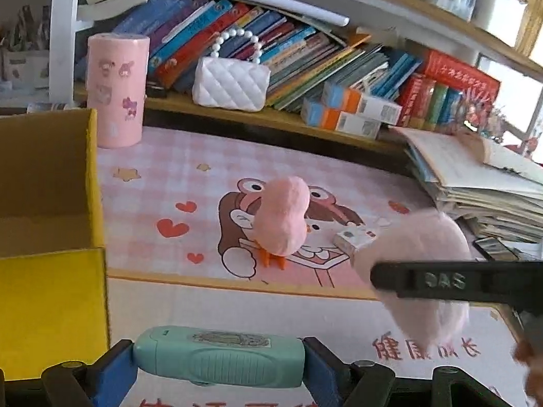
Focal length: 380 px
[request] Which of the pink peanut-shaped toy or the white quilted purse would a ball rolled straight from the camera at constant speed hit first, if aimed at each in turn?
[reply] The pink peanut-shaped toy
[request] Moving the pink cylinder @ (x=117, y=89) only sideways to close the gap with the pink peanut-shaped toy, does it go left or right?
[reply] Right
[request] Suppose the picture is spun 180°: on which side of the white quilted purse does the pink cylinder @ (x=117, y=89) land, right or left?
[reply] Right
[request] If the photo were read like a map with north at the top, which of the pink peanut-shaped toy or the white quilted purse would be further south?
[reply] The pink peanut-shaped toy
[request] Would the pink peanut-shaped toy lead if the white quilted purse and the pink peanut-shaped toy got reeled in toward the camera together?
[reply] Yes
